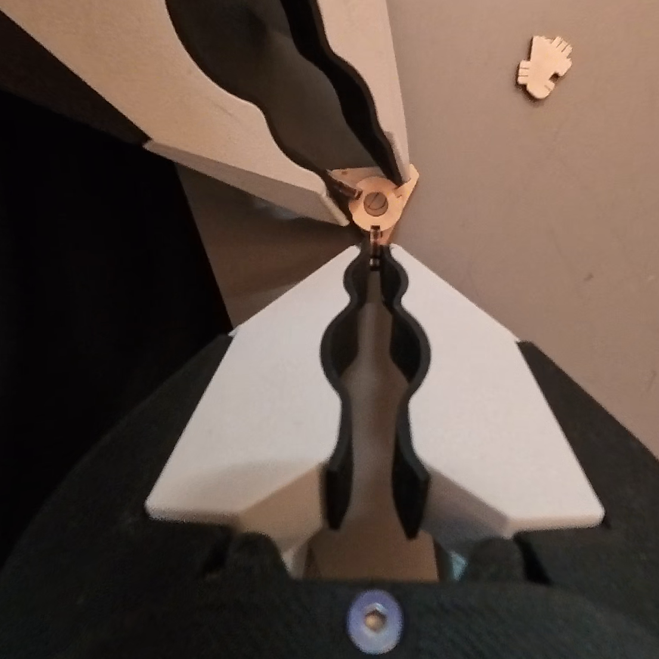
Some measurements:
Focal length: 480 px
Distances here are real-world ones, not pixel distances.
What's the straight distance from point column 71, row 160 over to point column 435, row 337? From point column 71, row 160 to point column 435, row 337 it is 13.5 cm.
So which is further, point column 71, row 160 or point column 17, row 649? Between point column 71, row 160 and point column 17, row 649, the greater distance from the camera belongs to point column 71, row 160.
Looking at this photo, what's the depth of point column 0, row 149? The camera's distance to point column 0, row 149 comes out to 14.8 cm.
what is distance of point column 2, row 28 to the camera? From the look of it, point column 2, row 28 is 8.4 cm from the camera.
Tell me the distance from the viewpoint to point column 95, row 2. From the viewpoint of this photo, point column 95, row 2 is 8.7 cm away.
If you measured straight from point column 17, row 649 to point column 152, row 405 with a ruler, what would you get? Between point column 17, row 649 and point column 152, row 405, the distance is 3.4 cm.
